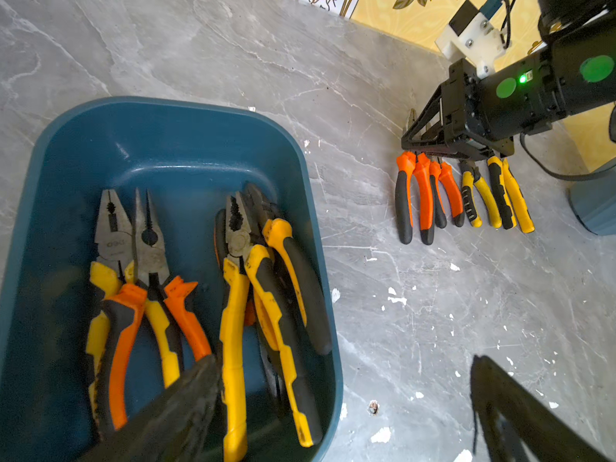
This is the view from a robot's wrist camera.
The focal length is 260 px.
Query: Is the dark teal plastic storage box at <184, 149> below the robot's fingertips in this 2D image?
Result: No.
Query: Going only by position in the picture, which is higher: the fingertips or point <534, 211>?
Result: Point <534, 211> is higher in the picture.
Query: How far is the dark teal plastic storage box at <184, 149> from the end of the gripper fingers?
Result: 9 inches in a straight line.
